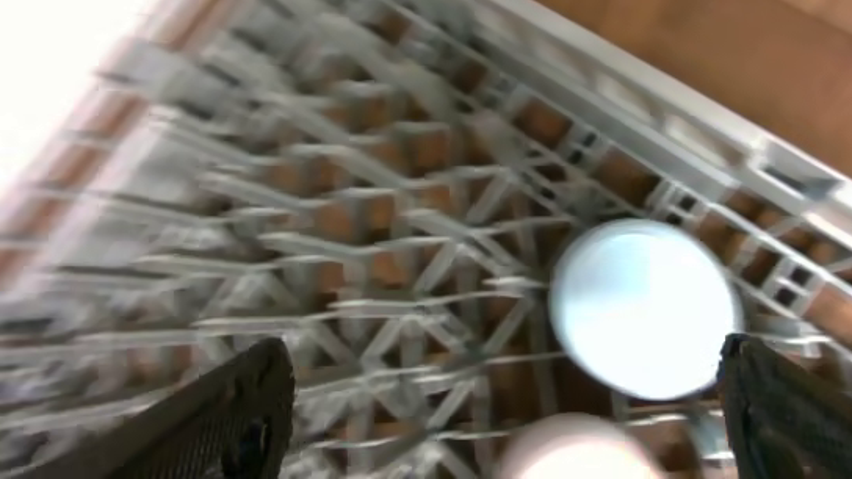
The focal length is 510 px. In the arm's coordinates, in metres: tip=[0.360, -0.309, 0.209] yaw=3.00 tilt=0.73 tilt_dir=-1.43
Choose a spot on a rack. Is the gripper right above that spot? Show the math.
Rack: pixel (312, 229)
Where the gripper would land: (585, 351)
Offset right in the picture ~ -0.174 m
Offset up in the picture ~ 0.076 m
Picture right, in the arm's axes = (cos(yaw), sin(yaw)) = (cos(3.00), sin(3.00)) = (-0.990, 0.141)
Picture up, in the arm's axes = (-sin(yaw), cos(yaw)) = (-0.141, -0.990)
Move = offset right * picture right + offset up * picture up = -0.174 * (-0.990, 0.141) + 0.076 * (-0.141, -0.990) = (0.162, -0.100) m
Target = tip + move = (0.360, -0.309) + (0.162, -0.100) = (0.522, -0.409) m
Length of the move = sqrt(0.162**2 + (-0.100)**2) = 0.190 m
Lined up (within 0.02 m)? 0.190 >= 0.02, so no
